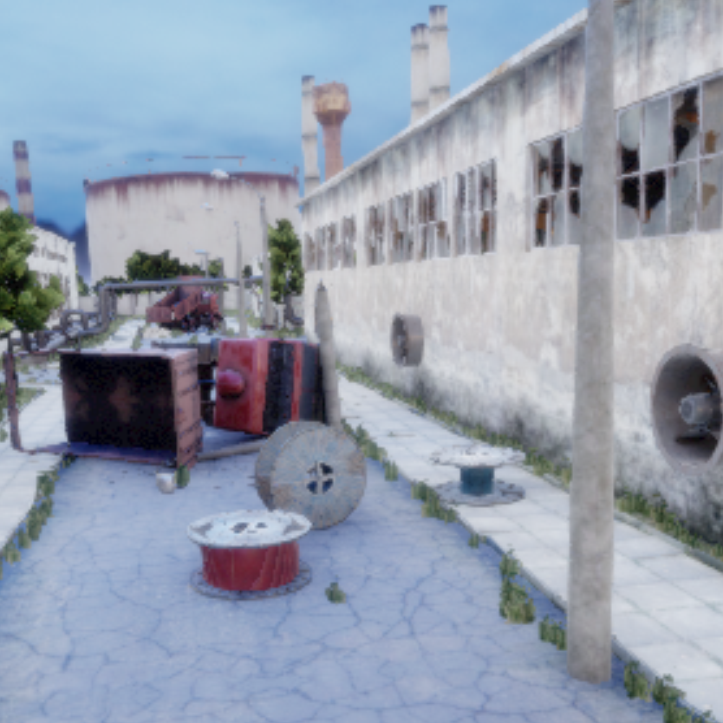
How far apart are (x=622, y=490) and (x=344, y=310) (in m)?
28.4

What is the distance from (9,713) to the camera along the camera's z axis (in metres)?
9.20

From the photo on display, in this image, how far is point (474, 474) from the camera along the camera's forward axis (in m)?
18.5

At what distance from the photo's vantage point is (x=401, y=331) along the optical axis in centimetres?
3306

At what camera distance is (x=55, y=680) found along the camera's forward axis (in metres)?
10.0

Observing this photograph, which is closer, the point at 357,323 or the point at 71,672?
the point at 71,672

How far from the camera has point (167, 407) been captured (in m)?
23.7

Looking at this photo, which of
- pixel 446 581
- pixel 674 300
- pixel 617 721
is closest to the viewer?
pixel 617 721

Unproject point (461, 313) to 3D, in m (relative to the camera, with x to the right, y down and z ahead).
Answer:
(3.03, -1.41, 27.21)

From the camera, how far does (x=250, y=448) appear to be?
23.7 m

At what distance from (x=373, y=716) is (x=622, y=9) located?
14.5 meters

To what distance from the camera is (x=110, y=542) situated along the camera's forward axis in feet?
51.6

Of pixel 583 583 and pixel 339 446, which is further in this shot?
pixel 339 446

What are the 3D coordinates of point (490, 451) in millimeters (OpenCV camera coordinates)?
(2822, 2131, 19264)

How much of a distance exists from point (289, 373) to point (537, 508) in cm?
977

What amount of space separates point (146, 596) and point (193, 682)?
318 cm

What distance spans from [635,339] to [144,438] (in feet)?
46.2

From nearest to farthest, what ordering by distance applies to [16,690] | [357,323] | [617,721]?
1. [617,721]
2. [16,690]
3. [357,323]

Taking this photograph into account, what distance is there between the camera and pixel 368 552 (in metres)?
14.9

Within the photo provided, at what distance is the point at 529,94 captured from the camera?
2178cm

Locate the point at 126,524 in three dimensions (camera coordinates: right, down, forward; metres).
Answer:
(-5.04, 3.48, 16.96)

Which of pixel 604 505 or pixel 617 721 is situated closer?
pixel 617 721

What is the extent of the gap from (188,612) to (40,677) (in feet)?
8.55
